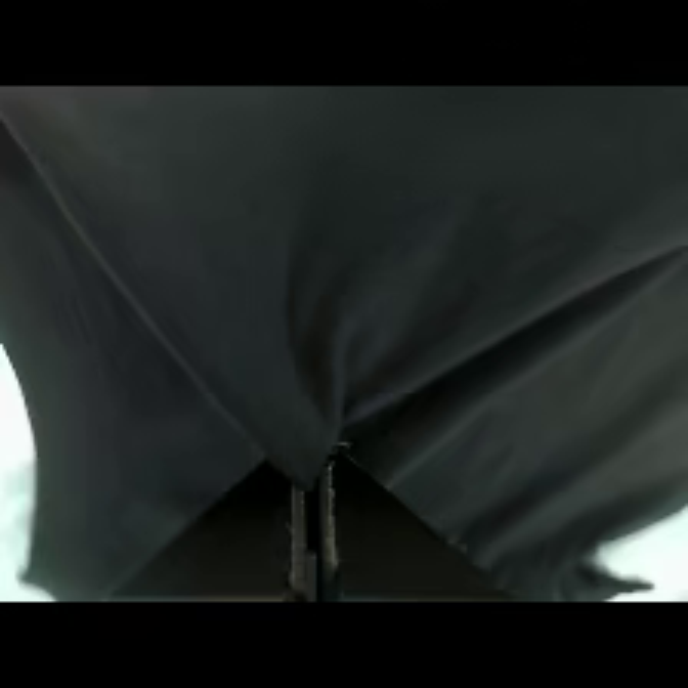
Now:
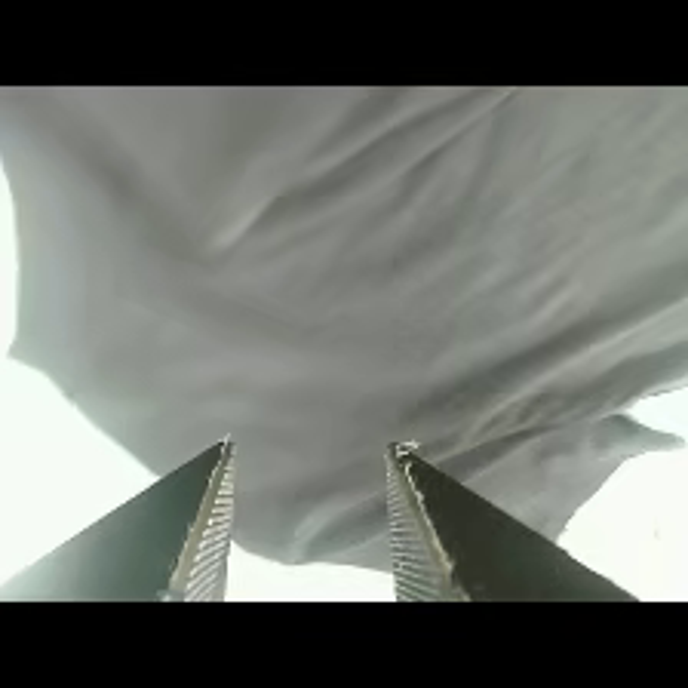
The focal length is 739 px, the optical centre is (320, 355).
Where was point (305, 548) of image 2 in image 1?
out of view
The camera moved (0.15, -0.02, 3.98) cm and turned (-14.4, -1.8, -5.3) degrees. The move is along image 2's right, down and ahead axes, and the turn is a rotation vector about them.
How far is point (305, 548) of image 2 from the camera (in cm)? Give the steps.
In image 1: out of view, so can't triangulate
Depth by eye ≈ 38.6 cm
